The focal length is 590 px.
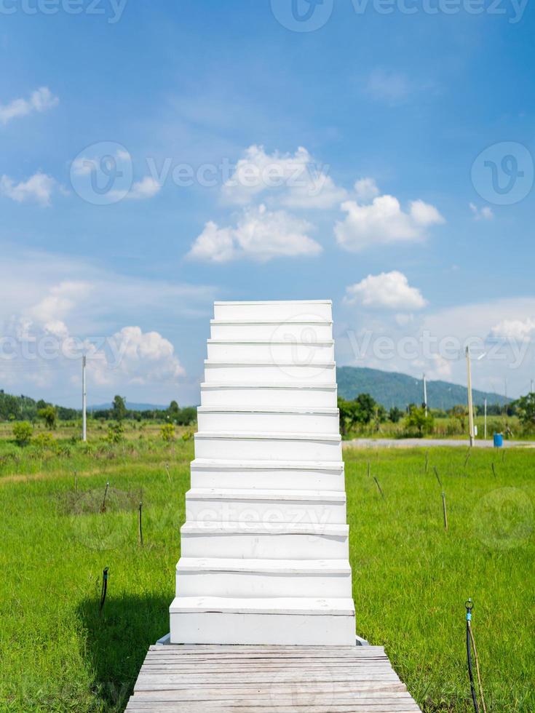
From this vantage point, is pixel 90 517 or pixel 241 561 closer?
pixel 241 561

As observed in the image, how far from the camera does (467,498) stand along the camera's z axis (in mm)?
12352

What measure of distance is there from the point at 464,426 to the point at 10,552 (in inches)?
1350

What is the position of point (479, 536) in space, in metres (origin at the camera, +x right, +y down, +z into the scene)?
(3.37, 2.87, 9.45)

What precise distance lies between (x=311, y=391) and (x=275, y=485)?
2.55 feet

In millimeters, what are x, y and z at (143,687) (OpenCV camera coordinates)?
(-655, 1750, 3141)

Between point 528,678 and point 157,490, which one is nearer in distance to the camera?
point 528,678

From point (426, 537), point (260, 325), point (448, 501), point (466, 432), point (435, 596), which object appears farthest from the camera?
point (466, 432)

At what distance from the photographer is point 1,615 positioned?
21.7ft

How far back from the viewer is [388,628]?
5.94 metres

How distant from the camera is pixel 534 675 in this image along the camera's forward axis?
201 inches

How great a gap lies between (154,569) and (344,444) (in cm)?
2307

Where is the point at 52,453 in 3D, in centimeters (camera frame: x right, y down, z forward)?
(-795, 360, 2198)

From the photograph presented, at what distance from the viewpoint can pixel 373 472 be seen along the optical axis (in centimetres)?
1636

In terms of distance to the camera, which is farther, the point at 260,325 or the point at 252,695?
the point at 260,325

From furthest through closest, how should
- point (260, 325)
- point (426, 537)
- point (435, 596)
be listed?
point (426, 537), point (435, 596), point (260, 325)

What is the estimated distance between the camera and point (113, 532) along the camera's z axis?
975 centimetres

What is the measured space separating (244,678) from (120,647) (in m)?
2.98

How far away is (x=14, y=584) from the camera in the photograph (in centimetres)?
756

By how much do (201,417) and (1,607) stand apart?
13.9 feet

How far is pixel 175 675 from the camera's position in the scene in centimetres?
324

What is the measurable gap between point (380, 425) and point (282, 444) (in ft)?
134

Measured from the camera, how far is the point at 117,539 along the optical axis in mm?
9367
